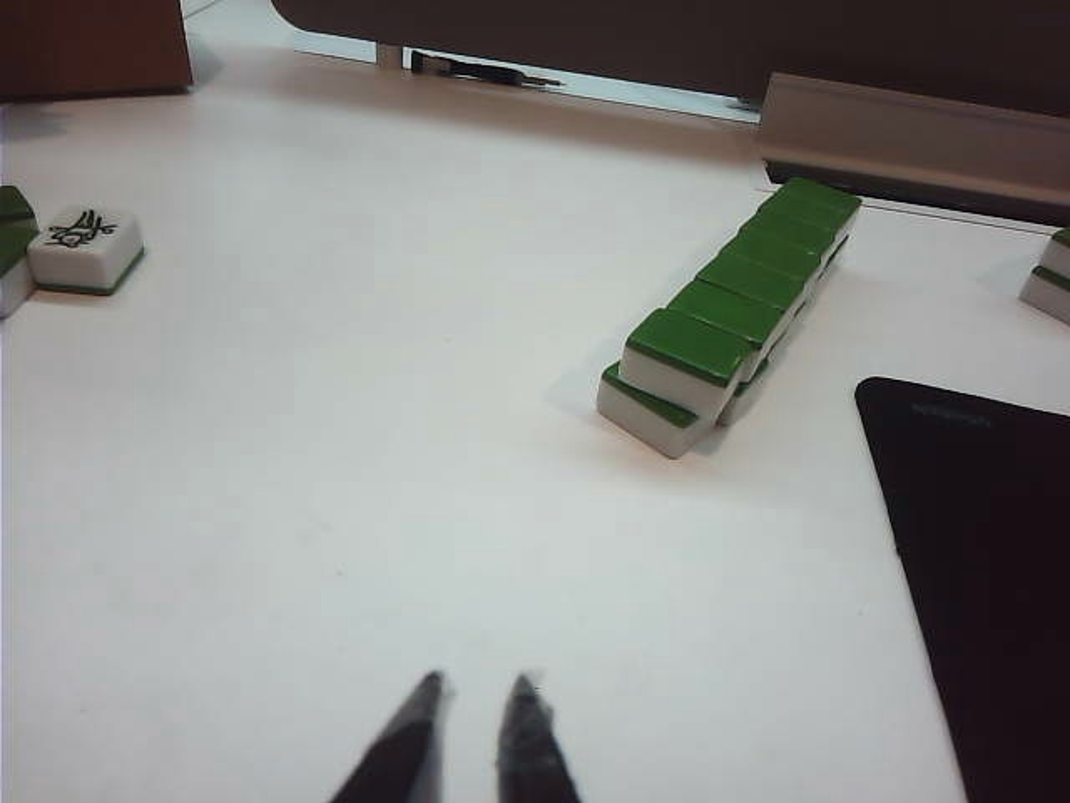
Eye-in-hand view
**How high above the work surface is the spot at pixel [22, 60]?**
3.0 centimeters.

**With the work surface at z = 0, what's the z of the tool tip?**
11.4 centimeters.

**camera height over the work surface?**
20.3 centimeters.

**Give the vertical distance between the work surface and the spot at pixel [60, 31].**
4.7 centimeters.

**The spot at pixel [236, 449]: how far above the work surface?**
0.0 centimeters.

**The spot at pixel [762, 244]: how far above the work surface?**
4.5 centimeters.

